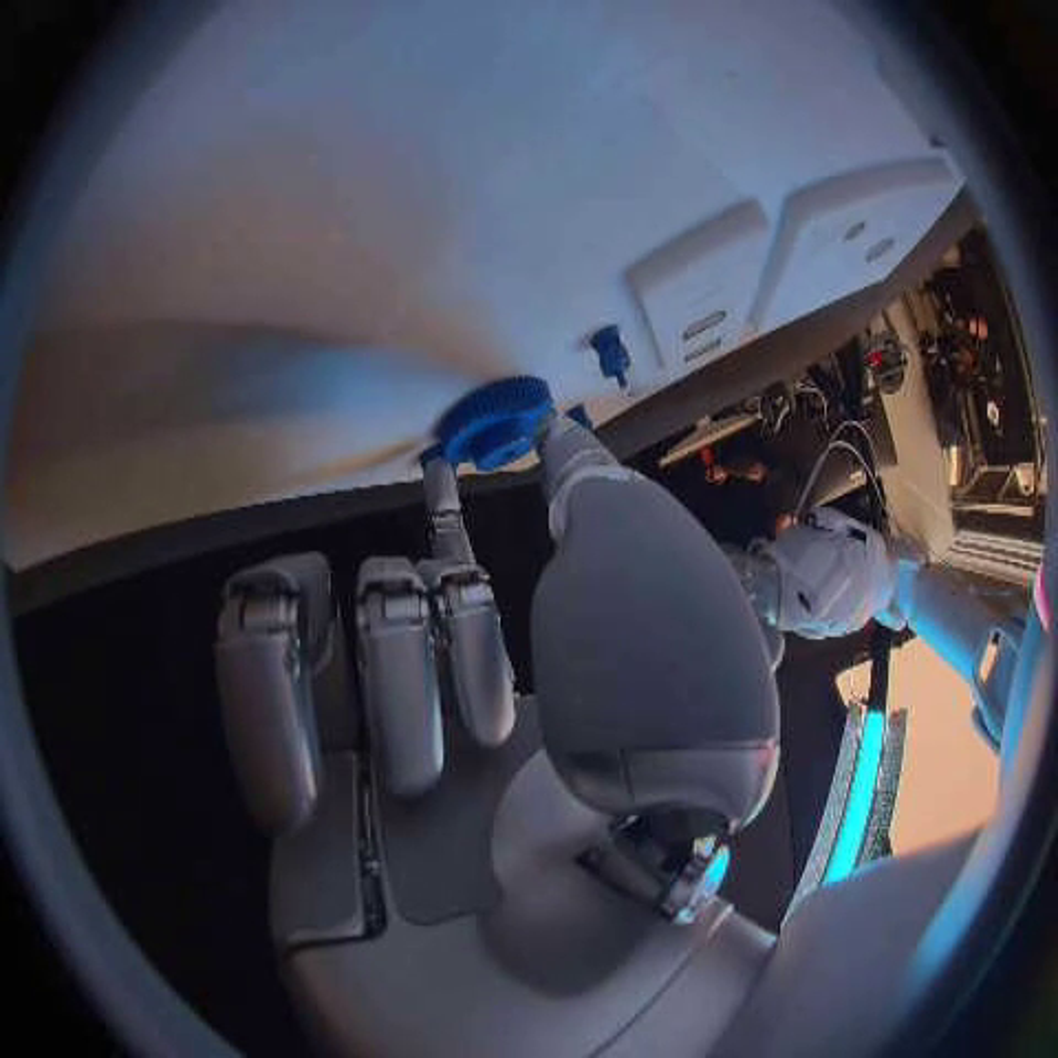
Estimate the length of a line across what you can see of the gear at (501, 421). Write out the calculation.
Actual size ≈ 5.6 cm
Opposite edges: (441, 452), (549, 397)
Apparent size = √((549 − 441)² + (452 − 397)²) = 121 px
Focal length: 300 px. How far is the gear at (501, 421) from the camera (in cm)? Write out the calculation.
Depth = focal length × actual size ÷ apparent size = 300 × 5.6 ÷ 121 = 13.9 cm
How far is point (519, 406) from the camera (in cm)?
12.5
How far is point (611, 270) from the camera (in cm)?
7.8
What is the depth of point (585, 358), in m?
0.13
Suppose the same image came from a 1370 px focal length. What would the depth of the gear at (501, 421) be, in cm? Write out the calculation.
Depth = focal length × actual size ÷ apparent size = 1370 × 5.6 ÷ 121 = 63.4 cm
